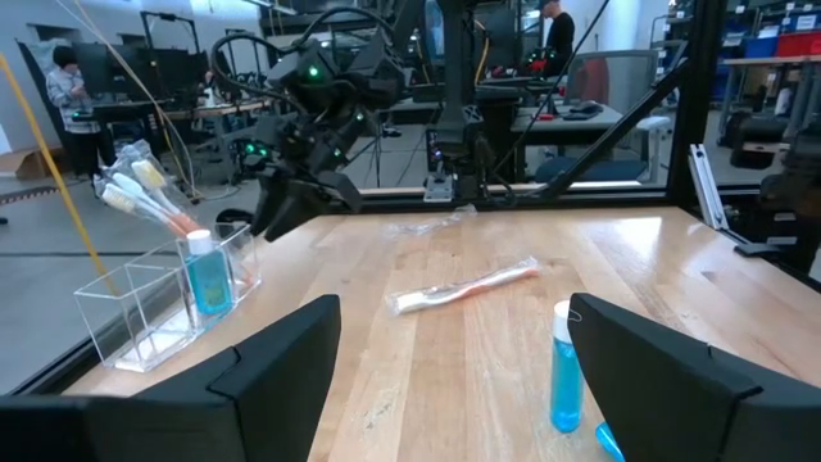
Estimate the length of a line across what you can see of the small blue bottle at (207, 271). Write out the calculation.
Real size ≈ 3.8 cm
Edges: (189, 276), (227, 267)
Size in pixels = sqrt((227 - 189)^2 + (276 - 267)^2) = 39 px
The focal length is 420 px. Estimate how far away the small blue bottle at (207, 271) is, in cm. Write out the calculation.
Distance from the camera = focal length * real size / size in pixels = 420 * 3.8 / 39 = 40.9 cm
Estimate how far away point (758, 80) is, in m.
4.340
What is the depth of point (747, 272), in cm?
47.8
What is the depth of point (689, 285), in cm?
46.1
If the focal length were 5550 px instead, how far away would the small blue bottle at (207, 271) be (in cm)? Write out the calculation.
Distance from the camera = focal length * real size / size in pixels = 5550 * 3.8 / 39 = 540.8 cm
